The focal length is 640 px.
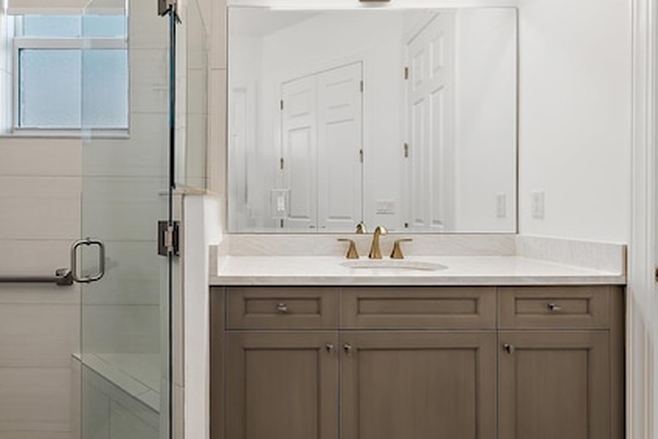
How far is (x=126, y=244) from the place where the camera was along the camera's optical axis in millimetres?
1836

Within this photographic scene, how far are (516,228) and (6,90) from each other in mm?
2207

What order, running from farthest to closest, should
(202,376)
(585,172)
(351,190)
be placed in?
1. (351,190)
2. (585,172)
3. (202,376)

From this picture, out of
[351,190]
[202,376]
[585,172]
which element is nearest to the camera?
[202,376]

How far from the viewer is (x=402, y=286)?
2.11 metres

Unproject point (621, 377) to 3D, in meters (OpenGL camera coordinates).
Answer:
(0.92, -0.50, -2.14)

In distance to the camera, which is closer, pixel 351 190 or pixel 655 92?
pixel 655 92

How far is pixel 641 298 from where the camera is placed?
6.78 feet

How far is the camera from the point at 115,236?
1.90 meters

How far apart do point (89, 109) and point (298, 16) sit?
1063 millimetres

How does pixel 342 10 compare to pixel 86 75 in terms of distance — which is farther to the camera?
pixel 342 10

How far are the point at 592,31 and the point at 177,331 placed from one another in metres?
1.69

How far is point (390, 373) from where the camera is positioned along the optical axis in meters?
2.11

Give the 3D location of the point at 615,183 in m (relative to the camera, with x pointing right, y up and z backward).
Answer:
(0.90, 0.11, -2.14)

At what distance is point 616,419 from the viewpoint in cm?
214

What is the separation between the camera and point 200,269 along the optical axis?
181 cm

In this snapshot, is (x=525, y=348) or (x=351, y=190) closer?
(x=525, y=348)

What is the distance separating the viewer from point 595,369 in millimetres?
2149

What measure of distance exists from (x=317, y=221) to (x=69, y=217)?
1031mm

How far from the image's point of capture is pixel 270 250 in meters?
2.69

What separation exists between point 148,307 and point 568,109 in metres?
1.65

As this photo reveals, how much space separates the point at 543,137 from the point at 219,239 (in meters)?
1.32

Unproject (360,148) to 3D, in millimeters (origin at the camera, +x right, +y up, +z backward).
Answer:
(130, 303, -2748)
